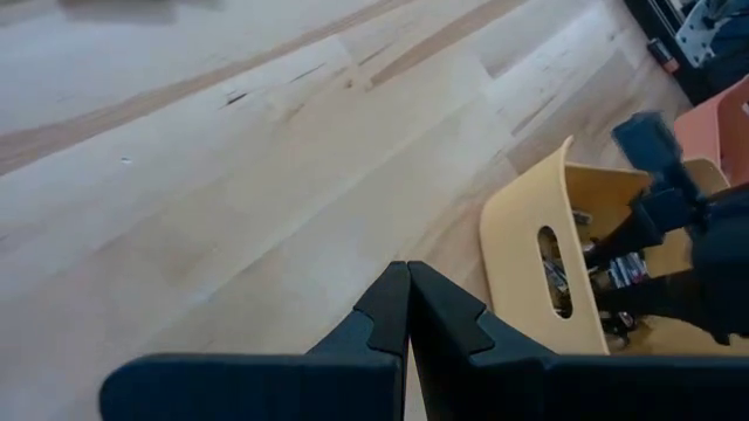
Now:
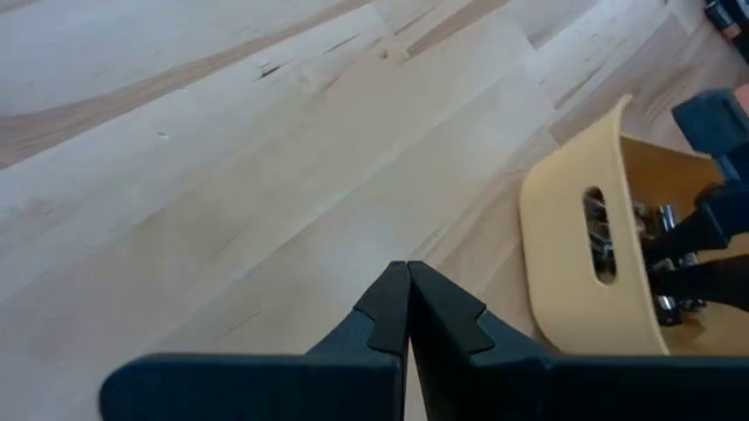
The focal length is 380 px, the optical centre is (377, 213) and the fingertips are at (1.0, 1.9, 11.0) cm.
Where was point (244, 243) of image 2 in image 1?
[208, 265]
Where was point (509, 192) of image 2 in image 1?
[469, 214]
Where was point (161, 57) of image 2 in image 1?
[128, 85]
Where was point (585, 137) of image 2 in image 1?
[537, 171]
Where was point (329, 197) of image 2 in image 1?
[294, 219]
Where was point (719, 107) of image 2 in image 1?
[652, 128]
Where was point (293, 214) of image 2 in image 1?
[259, 236]
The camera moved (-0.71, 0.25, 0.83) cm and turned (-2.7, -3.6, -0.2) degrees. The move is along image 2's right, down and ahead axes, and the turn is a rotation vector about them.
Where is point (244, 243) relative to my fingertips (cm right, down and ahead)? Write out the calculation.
Same point in image 1: (208, 265)
Lens distortion: small
Without the rotation = (208, 265) rotated by (2.7, 3.6, 0.2) degrees = (237, 245)
Disparity in x = 237 − 244 = -7 px, too small to triangulate
Depth by eye ≈ 17.3 cm
Right of the camera = (x − centre x) × depth ÷ focal length = (244 − 377) × 17.3 ÷ 380 = -6.1 cm
Down from the camera = (y − centre y) × depth ÷ focal length = (243 − 213) × 17.3 ÷ 380 = 1.4 cm
Offset = (right, down, depth) − fingertips = (-6.1, 1.4, 17.3) − (1.0, 1.9, 11.0) = (-7.1, -0.5, 6.3) cm
If I closed now, would that point be between the fingertips? no
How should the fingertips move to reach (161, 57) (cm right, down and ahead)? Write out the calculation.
Same point in image 1: (128, 85)
Lens distortion: small
Without the rotation = (128, 85) rotated by (2.7, 3.6, 0.2) degrees = (157, 69)
Disparity in y = 69 − 57 = 12 px
Pixels from centre = 69 − 213 = -144 px
Depth = (focal length × move down − pixels from centre × move ahead) ÷ disparity = (380 × 0.25 − (-144) × 0.83) ÷ 12 = (95 − (-119.52)) ÷ 12 = 214.52 ÷ 12 = 17.9 cm
Right of the camera = (x − centre x) × depth ÷ focal length = (161 − 377) × 17.9 ÷ 380 = -10.2 cm
Down from the camera = (y − centre y) × depth ÷ focal length = (57 − 213) × 17.9 ÷ 380 = -7.3 cm
Offset = (right, down, depth) − fingertips = (-10.2, -7.3, 17.9) − (1.0, 1.9, 11.0) = (-11.2, -9.2, 6.9) cm
If I closed now, would that point be between the fingertips? no
